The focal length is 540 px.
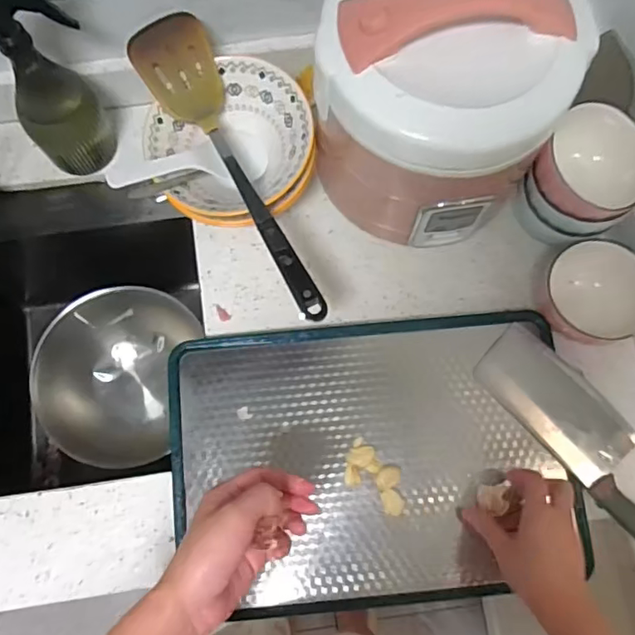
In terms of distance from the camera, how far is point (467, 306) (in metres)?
0.640

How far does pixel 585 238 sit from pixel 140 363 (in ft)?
1.938

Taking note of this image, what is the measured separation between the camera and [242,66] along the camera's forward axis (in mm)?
605

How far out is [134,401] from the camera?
2.550ft

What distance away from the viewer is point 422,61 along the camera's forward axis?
46.5cm

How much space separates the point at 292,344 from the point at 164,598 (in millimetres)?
317

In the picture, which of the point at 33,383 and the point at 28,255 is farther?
the point at 28,255

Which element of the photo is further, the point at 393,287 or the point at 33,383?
the point at 33,383

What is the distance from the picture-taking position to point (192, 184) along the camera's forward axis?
1.954 feet

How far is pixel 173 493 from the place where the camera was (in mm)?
538

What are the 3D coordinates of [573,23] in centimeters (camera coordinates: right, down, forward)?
(21.3, -24.2, 48.4)

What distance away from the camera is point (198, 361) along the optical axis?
58.2 centimetres

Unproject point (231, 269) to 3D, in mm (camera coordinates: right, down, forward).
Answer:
(-102, -54, 640)

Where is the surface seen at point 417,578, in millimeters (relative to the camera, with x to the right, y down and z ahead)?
(124, 321, 627)

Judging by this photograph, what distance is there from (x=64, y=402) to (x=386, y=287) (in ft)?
1.483

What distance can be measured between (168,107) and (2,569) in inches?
20.48

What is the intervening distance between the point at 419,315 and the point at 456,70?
0.260m

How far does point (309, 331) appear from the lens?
601 mm

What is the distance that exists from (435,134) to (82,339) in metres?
0.536

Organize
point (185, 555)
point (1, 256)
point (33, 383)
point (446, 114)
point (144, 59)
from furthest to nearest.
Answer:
1. point (1, 256)
2. point (33, 383)
3. point (144, 59)
4. point (446, 114)
5. point (185, 555)

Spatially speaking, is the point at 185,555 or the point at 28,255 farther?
the point at 28,255

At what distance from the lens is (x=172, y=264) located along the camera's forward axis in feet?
3.193

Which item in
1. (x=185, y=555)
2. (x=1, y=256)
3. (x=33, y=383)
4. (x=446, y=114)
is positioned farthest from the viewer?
(x=1, y=256)
